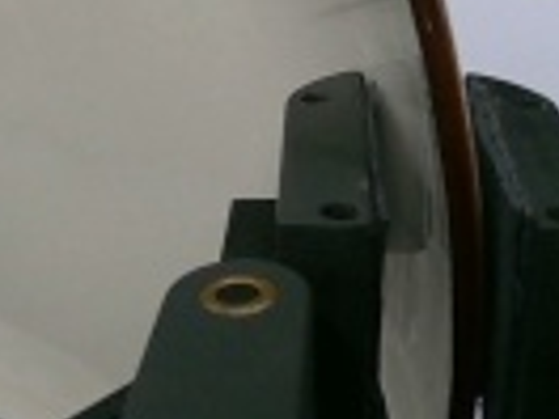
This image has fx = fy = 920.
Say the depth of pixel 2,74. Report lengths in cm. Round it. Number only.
16
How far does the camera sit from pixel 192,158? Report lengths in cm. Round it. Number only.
14
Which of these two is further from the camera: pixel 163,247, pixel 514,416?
pixel 163,247
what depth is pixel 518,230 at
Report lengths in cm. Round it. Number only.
8
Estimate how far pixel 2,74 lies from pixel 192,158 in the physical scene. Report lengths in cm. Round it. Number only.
5
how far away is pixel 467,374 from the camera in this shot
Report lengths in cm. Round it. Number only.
8
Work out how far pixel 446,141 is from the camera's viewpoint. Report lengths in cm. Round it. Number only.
8
